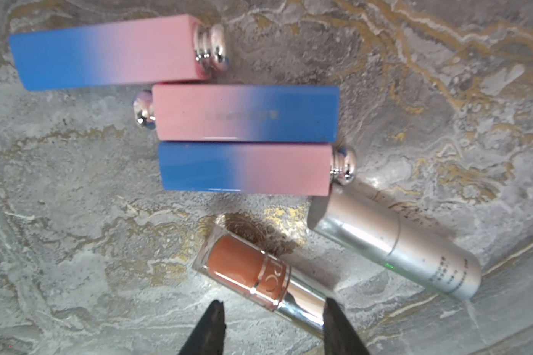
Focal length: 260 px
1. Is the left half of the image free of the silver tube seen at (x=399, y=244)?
yes
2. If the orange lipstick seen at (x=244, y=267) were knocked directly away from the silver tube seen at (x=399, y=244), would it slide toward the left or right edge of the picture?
left
